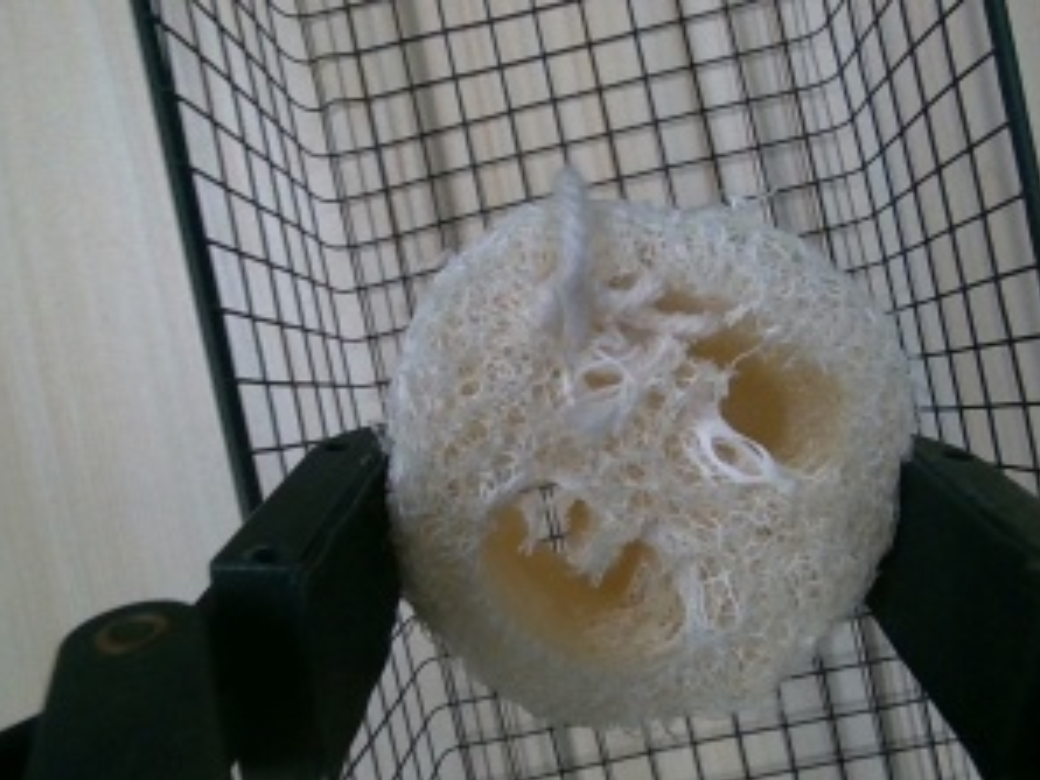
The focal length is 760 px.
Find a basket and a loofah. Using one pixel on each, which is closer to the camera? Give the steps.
Basket: pixel (372, 120), depth ≈ 21.2 cm
Loofah: pixel (649, 393), depth ≈ 8.0 cm
Depths: 8.0 < 21.2
Closer to the camera: loofah
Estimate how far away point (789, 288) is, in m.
0.082
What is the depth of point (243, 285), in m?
0.213
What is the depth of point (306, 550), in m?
0.070
